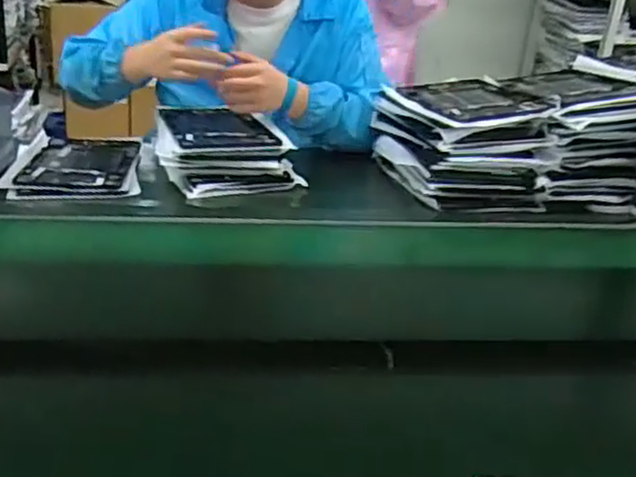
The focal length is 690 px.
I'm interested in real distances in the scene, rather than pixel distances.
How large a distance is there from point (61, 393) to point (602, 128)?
0.876m

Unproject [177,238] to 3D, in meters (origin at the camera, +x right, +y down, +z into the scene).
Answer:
(-0.231, 0.000, 1.117)

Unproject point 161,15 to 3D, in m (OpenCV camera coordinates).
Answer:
(-0.293, -0.417, 1.257)

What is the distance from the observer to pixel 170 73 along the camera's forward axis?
1.117 m

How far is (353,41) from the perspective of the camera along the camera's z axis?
132.0 centimetres

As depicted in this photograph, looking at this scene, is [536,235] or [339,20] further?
[339,20]

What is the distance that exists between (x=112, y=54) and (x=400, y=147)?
523 mm

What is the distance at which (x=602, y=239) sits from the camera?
1144 millimetres

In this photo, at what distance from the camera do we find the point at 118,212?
3.370 feet

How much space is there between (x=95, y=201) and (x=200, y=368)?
0.301 metres

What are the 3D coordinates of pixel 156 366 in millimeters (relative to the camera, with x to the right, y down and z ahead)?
(-211, 167, 892)

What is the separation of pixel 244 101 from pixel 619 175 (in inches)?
23.32

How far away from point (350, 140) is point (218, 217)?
1.016 ft

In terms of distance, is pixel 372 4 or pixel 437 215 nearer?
pixel 437 215

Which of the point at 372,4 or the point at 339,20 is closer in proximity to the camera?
the point at 339,20

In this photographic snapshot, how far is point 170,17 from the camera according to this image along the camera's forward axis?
49.57 inches

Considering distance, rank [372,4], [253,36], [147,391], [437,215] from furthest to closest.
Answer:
[372,4] → [253,36] → [437,215] → [147,391]

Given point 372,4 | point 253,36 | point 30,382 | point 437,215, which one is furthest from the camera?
point 372,4

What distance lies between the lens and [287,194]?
44.00 inches

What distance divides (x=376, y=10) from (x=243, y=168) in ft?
2.976

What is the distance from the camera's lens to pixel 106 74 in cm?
116.9

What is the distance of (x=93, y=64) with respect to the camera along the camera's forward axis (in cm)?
118.3

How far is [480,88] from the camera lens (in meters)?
1.287
